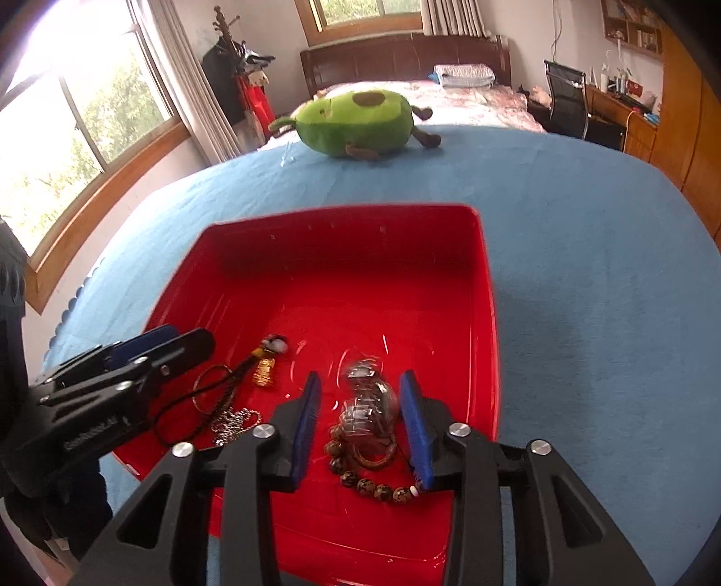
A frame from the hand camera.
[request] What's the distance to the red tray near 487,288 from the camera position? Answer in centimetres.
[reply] About 14 centimetres.
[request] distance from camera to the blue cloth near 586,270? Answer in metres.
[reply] About 0.20 metres.
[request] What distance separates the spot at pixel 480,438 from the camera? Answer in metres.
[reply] About 0.07 metres.
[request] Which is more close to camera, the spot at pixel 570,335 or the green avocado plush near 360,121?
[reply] The spot at pixel 570,335.
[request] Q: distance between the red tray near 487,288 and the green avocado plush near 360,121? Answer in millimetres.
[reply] About 319 millimetres.
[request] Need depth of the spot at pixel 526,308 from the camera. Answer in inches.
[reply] About 8 inches.
